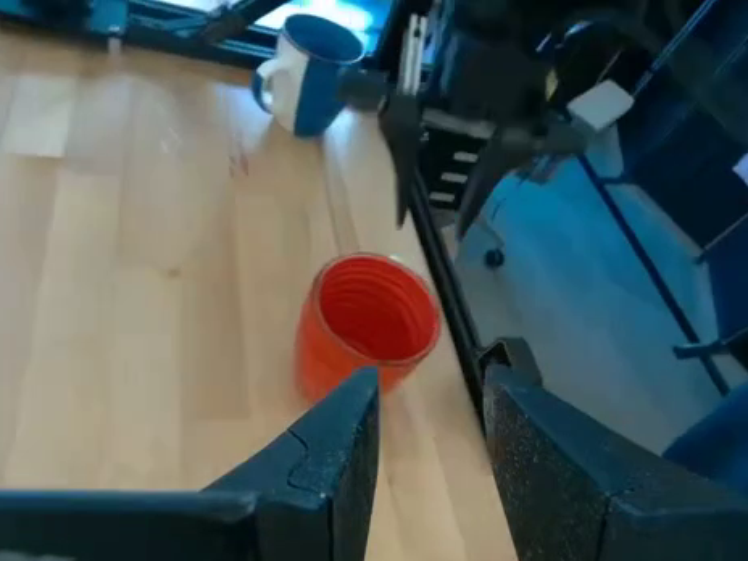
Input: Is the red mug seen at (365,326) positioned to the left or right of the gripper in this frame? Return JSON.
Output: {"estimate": "left"}
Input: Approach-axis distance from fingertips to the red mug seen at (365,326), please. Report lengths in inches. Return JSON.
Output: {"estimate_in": 10.2}
